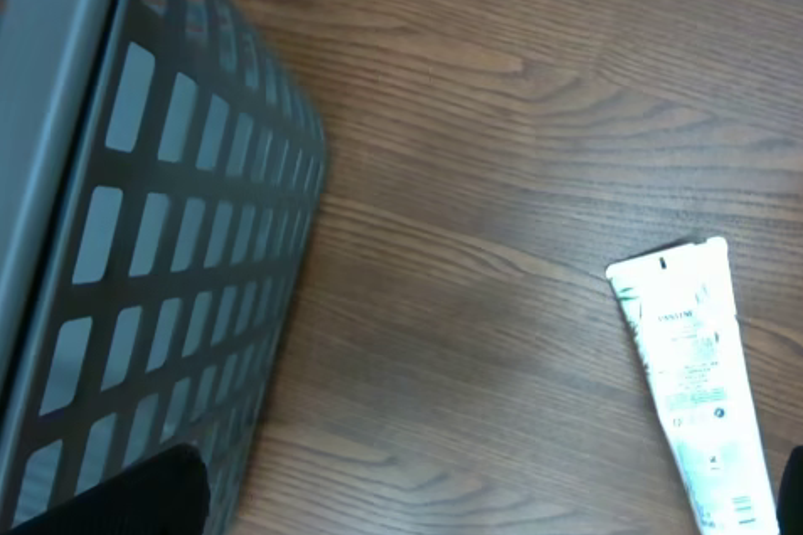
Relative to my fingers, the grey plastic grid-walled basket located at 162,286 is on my left.
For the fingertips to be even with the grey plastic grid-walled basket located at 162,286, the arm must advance 9 cm.
